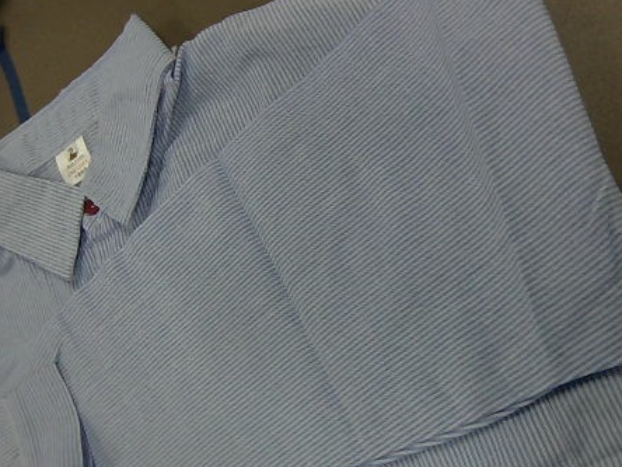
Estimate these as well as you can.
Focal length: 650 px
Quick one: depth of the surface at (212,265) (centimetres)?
35.3 cm.

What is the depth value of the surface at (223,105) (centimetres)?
37.1 cm.

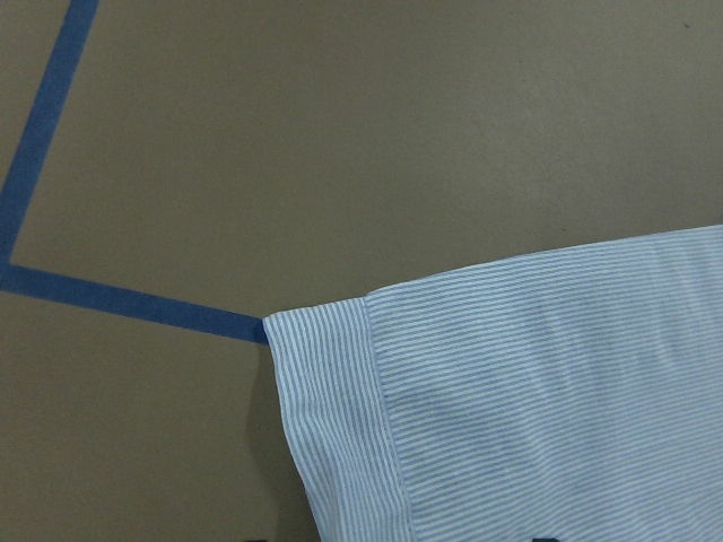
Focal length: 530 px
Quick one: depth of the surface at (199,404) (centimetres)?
19.7 cm.

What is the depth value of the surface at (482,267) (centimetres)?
24.7 cm.

